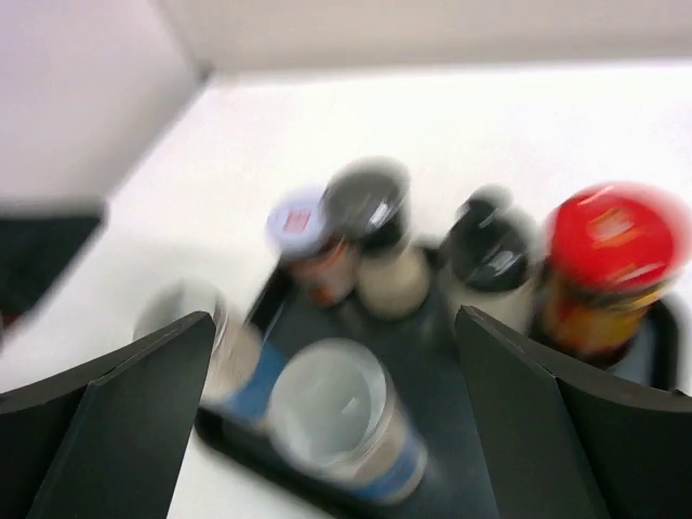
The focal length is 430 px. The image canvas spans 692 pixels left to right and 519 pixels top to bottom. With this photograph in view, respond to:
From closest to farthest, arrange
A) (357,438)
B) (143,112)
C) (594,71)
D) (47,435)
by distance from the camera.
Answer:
(47,435)
(357,438)
(594,71)
(143,112)

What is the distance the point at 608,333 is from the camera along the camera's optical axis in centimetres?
26.3

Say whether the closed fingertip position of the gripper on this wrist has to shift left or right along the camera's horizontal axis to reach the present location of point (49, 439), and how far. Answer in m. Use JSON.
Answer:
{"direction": "left", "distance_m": 0.044}

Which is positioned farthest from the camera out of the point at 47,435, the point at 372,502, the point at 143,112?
the point at 143,112

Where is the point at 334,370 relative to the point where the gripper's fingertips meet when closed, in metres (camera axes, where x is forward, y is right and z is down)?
(0.059, -0.002, 0.033)

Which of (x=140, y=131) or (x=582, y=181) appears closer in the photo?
(x=582, y=181)

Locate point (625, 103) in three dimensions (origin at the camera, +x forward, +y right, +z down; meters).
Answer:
(0.456, 0.301, -0.174)

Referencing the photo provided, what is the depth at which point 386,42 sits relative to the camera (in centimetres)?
62.2

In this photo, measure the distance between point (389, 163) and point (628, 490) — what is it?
1.546 ft

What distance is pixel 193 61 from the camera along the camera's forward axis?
2.672 ft

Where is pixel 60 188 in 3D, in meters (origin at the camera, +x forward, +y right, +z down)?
(0.643, -0.440, -0.114)

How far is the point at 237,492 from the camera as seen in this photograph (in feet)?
1.109

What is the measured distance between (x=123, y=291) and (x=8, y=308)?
309 millimetres

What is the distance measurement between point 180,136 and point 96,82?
148 millimetres

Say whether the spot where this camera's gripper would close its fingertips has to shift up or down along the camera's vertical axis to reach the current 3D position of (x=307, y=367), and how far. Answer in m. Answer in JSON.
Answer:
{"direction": "down", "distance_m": 0.032}

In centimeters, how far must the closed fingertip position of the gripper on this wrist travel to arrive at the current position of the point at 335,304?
26.6

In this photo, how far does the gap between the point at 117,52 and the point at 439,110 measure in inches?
21.05

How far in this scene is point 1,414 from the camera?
63mm

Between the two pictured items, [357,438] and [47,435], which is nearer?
[47,435]

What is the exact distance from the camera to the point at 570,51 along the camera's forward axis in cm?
52.7

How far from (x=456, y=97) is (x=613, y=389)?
529mm

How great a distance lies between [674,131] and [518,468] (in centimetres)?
46.4

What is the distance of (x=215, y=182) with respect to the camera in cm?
58.7

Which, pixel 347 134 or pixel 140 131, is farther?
pixel 140 131

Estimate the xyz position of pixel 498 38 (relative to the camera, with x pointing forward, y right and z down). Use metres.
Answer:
(0.551, 0.198, -0.294)

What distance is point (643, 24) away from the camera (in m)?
0.475

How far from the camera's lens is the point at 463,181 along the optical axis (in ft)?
1.502
